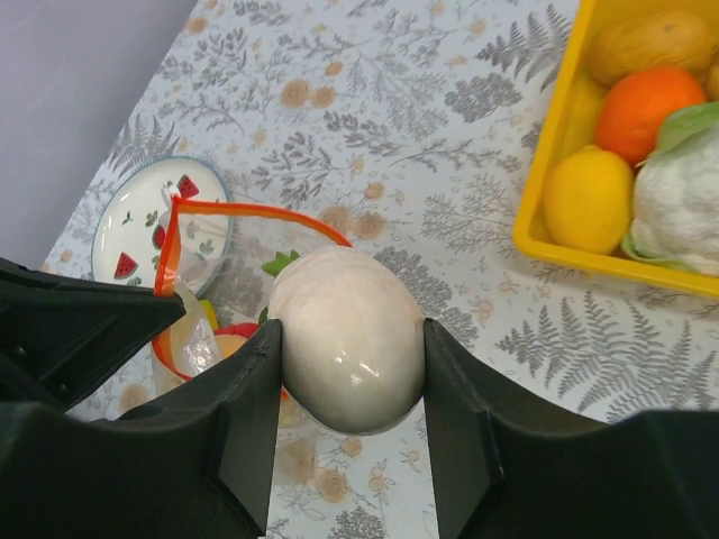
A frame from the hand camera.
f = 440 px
Q1. What is the depth value of the white oblong toy vegetable at pixel (346, 314)? Roughly is fine.
A1. From the viewpoint of this photo, the white oblong toy vegetable at pixel (346, 314) is 13cm away.

Q2. Need the camera-distance difference: the surface at (8, 244) minus the surface at (202, 398). Roughly is fine.
A2. Subtracting the depth of the surface at (202, 398) from that of the surface at (8, 244) gives 51cm.

Q3. Straight-line distance, the white oblong toy vegetable at pixel (346, 314) to the surface at (580, 302)? Roughly is fine.
A3. The distance of the white oblong toy vegetable at pixel (346, 314) from the surface at (580, 302) is about 30cm.

Q4. What is the distance between the surface at (202, 398) and the surface at (112, 129), measured point to point? Roughly is fine.
A4. Measured point to point, the surface at (202, 398) and the surface at (112, 129) are 70cm apart.

Q5. Need depth of the surface at (358, 93) from the camera. Roughly is fine.
A5. The surface at (358, 93) lies at roughly 50cm from the camera.

Q6. Quick one: the surface at (220, 33) or the surface at (493, 297), which is farther out from the camera?
A6. For the surface at (493, 297) versus the surface at (220, 33), the deeper object is the surface at (220, 33).

